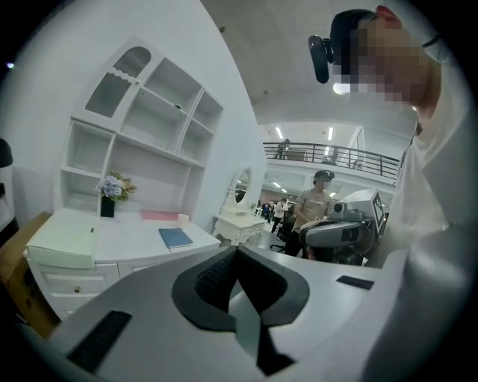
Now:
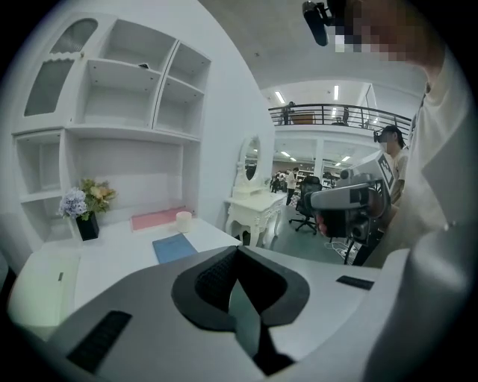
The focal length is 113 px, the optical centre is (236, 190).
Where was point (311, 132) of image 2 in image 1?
[301, 168]
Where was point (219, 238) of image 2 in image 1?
[205, 236]
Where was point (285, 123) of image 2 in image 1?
[280, 157]
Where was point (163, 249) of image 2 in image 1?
[168, 235]
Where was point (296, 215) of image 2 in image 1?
[277, 241]
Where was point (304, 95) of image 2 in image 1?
[301, 134]
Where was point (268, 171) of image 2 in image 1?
[255, 198]
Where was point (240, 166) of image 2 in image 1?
[231, 190]
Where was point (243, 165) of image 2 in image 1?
[233, 189]
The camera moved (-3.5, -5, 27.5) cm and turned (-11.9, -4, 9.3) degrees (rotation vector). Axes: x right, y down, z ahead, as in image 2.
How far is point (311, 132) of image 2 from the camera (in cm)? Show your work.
In image 1: (301, 168)
Lens distortion: too large to triangulate
Depth ≈ 300.7 cm
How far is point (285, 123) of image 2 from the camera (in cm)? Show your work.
In image 1: (280, 157)
Lens distortion: too large to triangulate
Depth ≈ 351.2 cm
